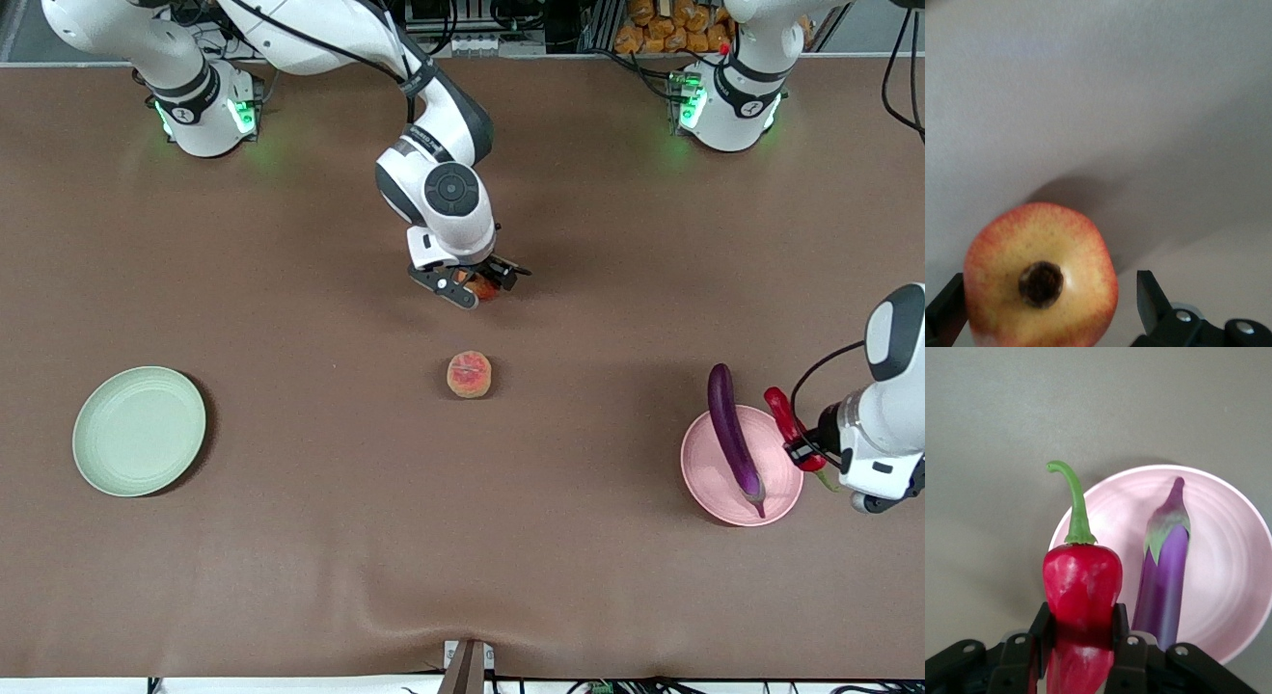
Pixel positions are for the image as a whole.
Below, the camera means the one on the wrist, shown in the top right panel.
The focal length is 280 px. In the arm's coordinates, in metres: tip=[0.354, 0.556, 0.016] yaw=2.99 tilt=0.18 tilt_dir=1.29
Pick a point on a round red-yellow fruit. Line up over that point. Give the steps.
Round red-yellow fruit: at (1040, 282)
Spot straight below the gripper: (1057, 261)
Offset right in the picture ≈ -0.001 m
Offset up in the picture ≈ 0.033 m (as if seen from straight overhead; perspective puts the point's pixel below the landing spot)
Picture right, in the arm's axes = (cos(yaw), sin(yaw)) = (cos(2.99), sin(2.99)) = (-0.989, 0.151)
Picture up, in the arm's axes = (-sin(yaw), cos(yaw)) = (-0.151, -0.989)
Move = offset right × picture right + offset up × picture up = -0.001 × (-0.989, 0.151) + 0.033 × (-0.151, -0.989) = (-0.004, -0.033) m
Target = tip + move = (0.354, 0.556) + (-0.004, -0.033) = (0.350, 0.523) m
Length of the move = √((-0.004)² + (-0.033)²) = 0.033 m
Lined up already (within 0.02 m)? 0.033 ≥ 0.02, so no
